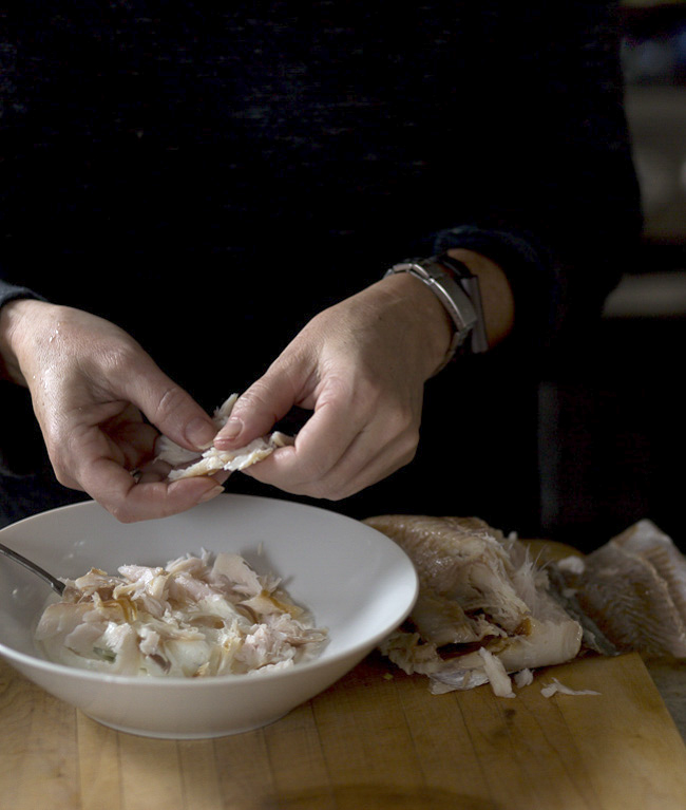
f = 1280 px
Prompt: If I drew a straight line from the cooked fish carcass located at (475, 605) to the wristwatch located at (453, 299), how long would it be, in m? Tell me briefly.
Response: Straight-line distance, the cooked fish carcass located at (475, 605) to the wristwatch located at (453, 299): 0.160 metres.

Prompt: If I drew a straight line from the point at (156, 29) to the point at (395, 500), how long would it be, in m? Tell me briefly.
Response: Straight-line distance, the point at (156, 29) to the point at (395, 500): 0.312 metres.

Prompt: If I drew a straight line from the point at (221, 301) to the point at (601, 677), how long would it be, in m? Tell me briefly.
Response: Straight-line distance, the point at (221, 301) to the point at (601, 677): 0.299 metres.

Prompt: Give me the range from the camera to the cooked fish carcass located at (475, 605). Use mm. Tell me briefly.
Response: In camera coordinates, the cooked fish carcass located at (475, 605) has a depth of 635 millimetres.

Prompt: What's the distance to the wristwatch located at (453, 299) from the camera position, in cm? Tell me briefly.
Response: The wristwatch located at (453, 299) lies at roughly 67.5 centimetres from the camera.

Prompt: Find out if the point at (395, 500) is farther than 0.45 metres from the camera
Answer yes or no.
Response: yes

